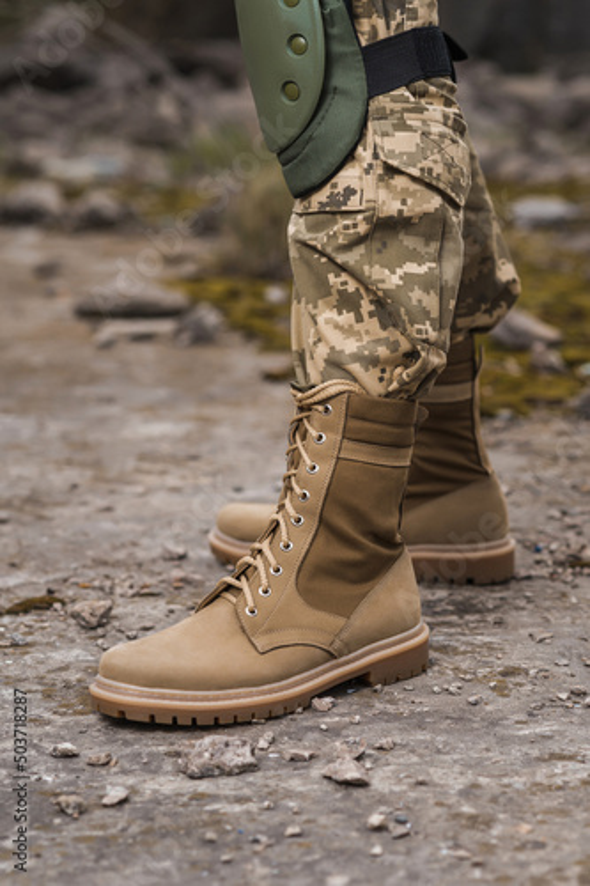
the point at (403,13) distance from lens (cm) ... 150
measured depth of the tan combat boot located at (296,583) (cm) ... 155
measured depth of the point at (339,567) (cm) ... 156
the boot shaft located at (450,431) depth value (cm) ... 179
